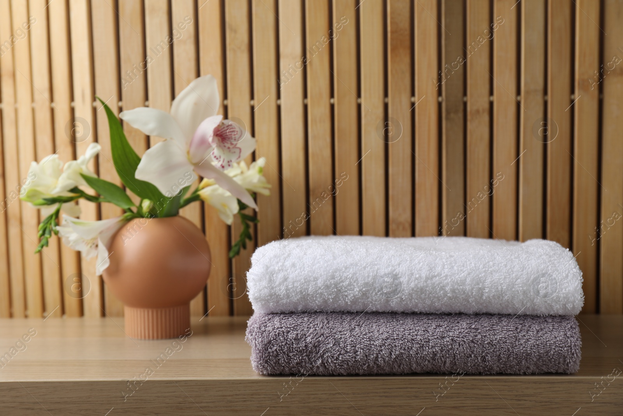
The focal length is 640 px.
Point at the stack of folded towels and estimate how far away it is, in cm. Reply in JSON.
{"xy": [413, 305], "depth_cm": 46.8}
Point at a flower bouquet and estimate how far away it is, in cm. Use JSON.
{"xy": [154, 193], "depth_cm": 55.0}
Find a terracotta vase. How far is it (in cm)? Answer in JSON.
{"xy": [157, 274], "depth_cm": 53.4}
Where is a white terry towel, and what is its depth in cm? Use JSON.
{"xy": [414, 275], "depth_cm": 46.2}
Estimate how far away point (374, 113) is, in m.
0.615
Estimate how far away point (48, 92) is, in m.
0.631
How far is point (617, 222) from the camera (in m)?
0.605
